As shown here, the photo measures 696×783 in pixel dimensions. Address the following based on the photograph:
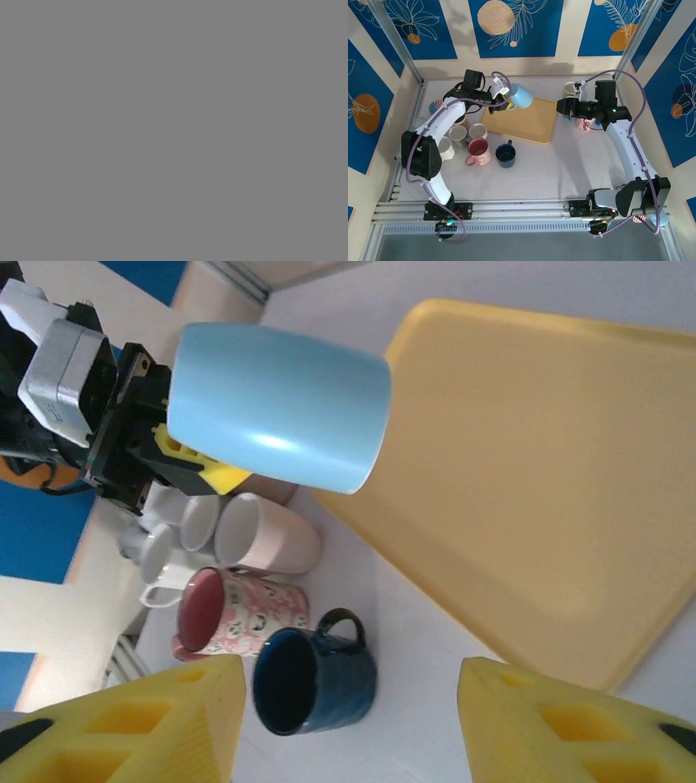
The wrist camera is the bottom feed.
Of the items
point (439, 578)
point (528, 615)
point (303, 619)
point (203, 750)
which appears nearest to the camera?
point (203, 750)

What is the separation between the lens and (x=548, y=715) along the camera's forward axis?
0.230 feet

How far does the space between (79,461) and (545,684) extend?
298mm

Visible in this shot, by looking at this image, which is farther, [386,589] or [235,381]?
[386,589]

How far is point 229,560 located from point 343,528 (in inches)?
5.14

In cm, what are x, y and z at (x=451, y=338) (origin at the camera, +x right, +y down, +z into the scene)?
(11.4, -19.7, 45.8)

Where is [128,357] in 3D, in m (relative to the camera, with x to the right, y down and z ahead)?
(-0.139, -0.105, 0.270)

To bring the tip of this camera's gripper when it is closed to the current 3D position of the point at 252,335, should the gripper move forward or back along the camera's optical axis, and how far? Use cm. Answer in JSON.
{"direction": "forward", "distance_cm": 11.3}

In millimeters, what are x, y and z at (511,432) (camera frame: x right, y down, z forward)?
(149, -80, 381)

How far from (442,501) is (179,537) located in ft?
1.127

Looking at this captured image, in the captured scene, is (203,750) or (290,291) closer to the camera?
(203,750)

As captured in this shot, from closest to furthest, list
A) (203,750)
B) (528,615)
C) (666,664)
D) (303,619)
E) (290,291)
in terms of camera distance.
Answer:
1. (203,750)
2. (666,664)
3. (528,615)
4. (303,619)
5. (290,291)

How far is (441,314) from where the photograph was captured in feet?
1.567

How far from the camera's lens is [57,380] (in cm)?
19.9

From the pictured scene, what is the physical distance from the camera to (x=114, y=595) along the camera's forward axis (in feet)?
2.592

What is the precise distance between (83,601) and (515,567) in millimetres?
741

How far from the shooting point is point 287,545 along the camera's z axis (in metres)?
0.457

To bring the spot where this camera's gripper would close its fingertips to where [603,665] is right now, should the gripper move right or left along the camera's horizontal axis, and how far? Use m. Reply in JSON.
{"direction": "right", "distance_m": 0.173}

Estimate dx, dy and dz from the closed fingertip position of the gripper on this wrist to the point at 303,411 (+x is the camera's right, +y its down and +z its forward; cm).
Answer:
(-2.2, -8.7, 11.3)

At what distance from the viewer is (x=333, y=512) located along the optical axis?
503 millimetres

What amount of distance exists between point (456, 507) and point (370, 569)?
112 millimetres

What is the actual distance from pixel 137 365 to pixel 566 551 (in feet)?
1.079

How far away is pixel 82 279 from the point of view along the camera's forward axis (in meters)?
0.661

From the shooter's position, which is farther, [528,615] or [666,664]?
[528,615]

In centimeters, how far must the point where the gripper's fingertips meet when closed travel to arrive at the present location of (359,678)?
30.9

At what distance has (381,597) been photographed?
431mm

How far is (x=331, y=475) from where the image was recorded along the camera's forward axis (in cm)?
22.9
